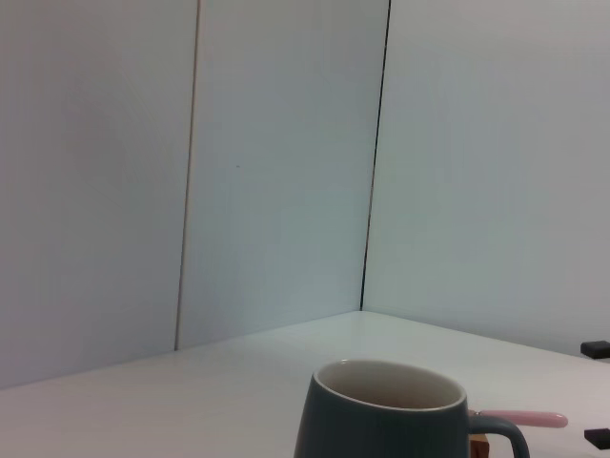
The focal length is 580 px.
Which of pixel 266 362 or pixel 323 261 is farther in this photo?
pixel 323 261

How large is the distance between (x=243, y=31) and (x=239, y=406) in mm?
415

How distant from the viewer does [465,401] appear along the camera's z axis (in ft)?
0.896

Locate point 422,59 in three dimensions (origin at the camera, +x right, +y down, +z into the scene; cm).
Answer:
(19.6, -27.2, 92.4)

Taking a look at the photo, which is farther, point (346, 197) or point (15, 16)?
point (346, 197)

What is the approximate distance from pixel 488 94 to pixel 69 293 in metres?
0.650

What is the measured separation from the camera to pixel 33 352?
0.512 metres

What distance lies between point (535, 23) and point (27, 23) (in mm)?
673

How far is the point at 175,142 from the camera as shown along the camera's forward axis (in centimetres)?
60.6

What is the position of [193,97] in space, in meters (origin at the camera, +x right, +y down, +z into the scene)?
(-0.111, -0.142, 0.619)

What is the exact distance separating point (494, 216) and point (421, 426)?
0.671 metres

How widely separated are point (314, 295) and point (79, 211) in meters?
0.420

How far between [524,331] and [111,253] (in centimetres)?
59.9

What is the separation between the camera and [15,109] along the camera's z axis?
18.45 inches

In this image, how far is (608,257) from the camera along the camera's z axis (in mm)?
790

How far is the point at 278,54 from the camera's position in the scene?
72.3 centimetres

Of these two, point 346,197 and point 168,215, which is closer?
point 168,215

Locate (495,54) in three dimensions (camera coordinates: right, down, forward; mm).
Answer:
(289, -260, 862)

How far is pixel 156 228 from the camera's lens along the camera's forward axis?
60.2 centimetres

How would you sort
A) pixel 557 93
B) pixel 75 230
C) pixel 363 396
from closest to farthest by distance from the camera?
pixel 363 396 → pixel 75 230 → pixel 557 93

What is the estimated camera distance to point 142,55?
1.835 ft

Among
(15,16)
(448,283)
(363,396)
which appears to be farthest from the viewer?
(448,283)

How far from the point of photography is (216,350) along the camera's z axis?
26.38 inches
